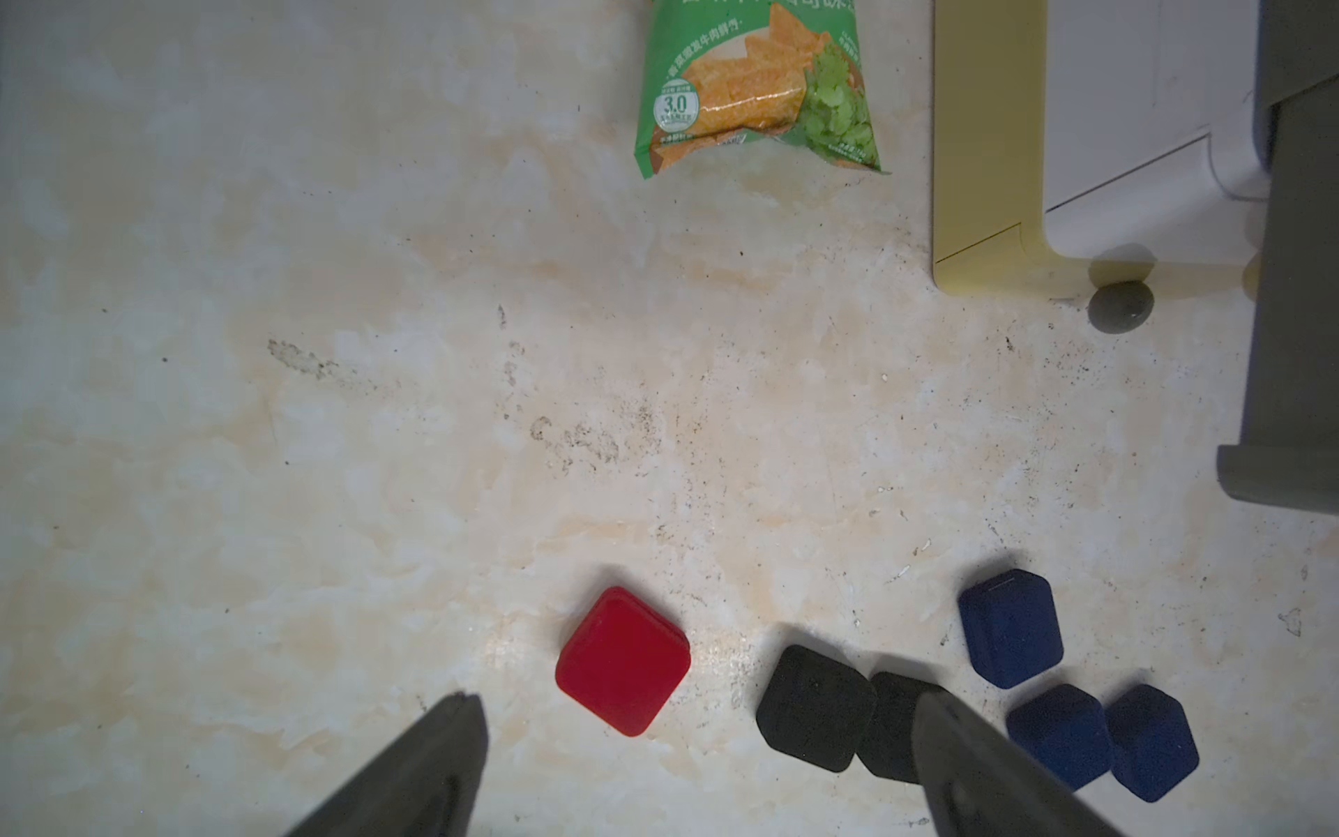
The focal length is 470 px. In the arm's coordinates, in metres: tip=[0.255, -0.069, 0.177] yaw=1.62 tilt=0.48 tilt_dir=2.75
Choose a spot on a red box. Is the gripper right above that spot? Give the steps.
Red box: pixel (621, 661)
Where the gripper would land: (619, 527)
Error right in the image ≈ -0.002 m
Error up in the image ≈ -0.061 m
Image right, in the arm's axes = (cos(yaw), sin(yaw)) = (cos(1.62), sin(1.62)) = (-0.049, 0.999)
Image up, in the arm's axes = (-sin(yaw), cos(yaw)) = (-0.999, -0.049)
Move = error right × image right + error up × image up = -0.002 × (-0.049, 0.999) + (-0.061) × (-0.999, -0.049) = (0.061, 0.001) m
Goal = tip + move = (0.255, -0.069) + (0.061, 0.001) = (0.316, -0.068) m
Distance to move = √(0.061² + 0.001²) = 0.061 m
Lined up (within 0.02 m)? 0.061 ≥ 0.02, so no
